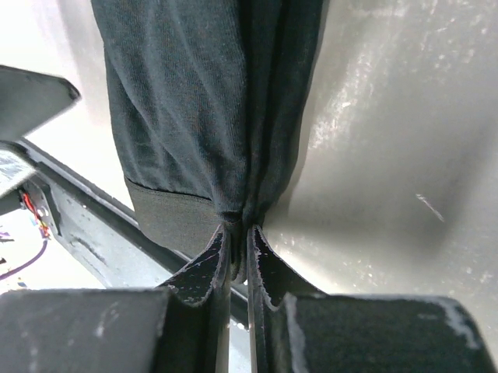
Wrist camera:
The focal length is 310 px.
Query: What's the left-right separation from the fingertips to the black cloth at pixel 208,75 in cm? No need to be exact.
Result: 1 cm to the left
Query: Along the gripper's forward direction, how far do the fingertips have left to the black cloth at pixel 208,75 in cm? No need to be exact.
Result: 2 cm
